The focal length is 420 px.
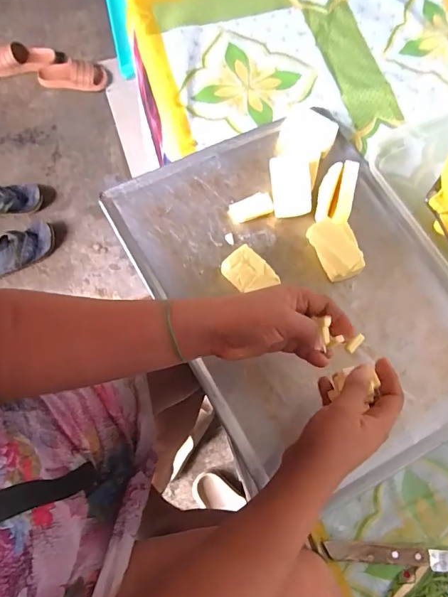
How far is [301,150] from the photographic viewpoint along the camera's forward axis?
564 mm

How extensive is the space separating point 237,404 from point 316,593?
202 millimetres

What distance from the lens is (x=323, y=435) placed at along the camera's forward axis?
0.32m

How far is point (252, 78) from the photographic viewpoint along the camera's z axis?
0.64 m

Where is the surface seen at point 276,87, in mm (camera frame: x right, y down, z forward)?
(76, -277, 644)

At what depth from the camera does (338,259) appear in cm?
49.2

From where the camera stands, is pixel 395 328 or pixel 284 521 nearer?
pixel 284 521

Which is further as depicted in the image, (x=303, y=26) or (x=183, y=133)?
(x=303, y=26)

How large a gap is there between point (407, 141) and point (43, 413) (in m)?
0.57

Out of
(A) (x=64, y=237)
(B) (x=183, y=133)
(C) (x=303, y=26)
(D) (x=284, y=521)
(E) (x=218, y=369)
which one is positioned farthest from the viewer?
(A) (x=64, y=237)

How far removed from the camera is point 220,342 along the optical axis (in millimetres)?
372

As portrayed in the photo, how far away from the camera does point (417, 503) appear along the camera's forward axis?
1.316 ft

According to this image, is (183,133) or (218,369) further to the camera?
(183,133)

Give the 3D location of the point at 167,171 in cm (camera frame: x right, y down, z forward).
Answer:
(-6.9, -14.7, 56.8)

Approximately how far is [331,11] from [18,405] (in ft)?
2.27

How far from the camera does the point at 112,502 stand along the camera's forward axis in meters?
0.45

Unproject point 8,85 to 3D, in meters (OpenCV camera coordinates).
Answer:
(-0.816, -0.766, 1.796)

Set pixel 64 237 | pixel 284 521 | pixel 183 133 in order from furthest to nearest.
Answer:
pixel 64 237, pixel 183 133, pixel 284 521

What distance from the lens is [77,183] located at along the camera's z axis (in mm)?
1557

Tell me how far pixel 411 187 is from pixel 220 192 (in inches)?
9.81

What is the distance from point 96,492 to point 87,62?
5.617 ft

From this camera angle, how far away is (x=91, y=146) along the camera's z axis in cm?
165.0

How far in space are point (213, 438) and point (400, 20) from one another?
0.99m
